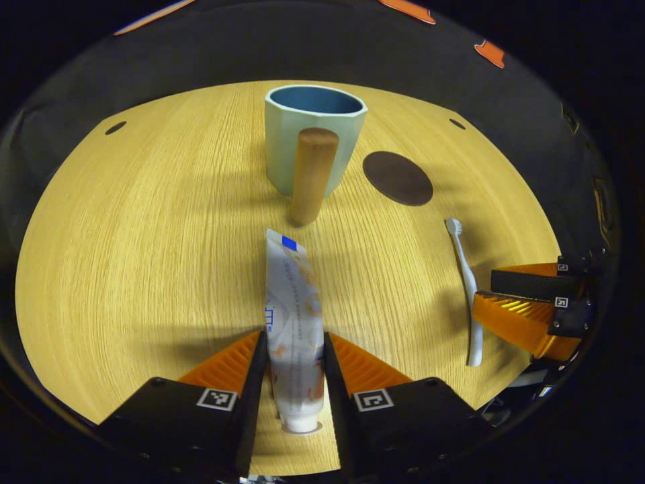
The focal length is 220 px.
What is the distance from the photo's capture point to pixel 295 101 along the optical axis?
0.470 feet

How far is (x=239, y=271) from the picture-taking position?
5.69 inches

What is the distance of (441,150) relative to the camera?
282 millimetres

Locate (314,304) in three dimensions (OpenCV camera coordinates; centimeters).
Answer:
(-0.4, 4.5, 13.1)

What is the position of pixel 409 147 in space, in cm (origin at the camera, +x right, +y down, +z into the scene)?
(12.9, -15.0, 26.1)

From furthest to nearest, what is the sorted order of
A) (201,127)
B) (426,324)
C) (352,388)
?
(201,127)
(426,324)
(352,388)

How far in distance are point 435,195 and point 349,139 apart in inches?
5.69

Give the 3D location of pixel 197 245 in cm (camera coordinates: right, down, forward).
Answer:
(-9.6, 0.3, 14.7)

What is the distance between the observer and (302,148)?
94 millimetres

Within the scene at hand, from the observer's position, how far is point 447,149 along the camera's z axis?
0.957 feet

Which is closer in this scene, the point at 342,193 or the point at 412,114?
the point at 342,193

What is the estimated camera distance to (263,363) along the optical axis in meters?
0.099

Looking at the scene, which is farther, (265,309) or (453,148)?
(453,148)

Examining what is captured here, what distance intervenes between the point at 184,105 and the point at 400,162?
40.0 cm

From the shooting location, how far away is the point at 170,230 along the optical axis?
0.485ft

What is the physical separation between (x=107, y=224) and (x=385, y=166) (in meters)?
0.313

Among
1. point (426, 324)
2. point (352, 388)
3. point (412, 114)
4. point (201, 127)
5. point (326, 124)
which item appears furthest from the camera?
point (412, 114)

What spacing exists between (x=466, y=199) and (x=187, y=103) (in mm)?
507

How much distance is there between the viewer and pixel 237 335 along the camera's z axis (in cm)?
12.4

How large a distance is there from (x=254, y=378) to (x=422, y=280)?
0.151 metres

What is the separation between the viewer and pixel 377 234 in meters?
0.180

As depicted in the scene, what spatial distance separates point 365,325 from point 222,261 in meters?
0.118

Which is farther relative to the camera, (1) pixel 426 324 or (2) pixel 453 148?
(2) pixel 453 148
